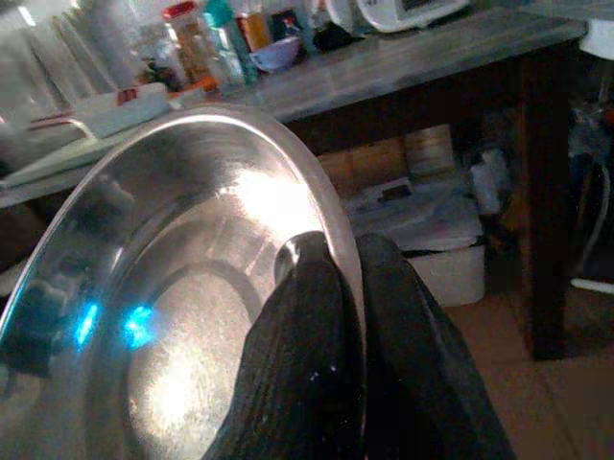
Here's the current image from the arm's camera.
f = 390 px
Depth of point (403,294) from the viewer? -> roughly 6.8 cm
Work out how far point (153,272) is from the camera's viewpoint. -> roughly 16.9 cm
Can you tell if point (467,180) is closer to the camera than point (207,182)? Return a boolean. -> false
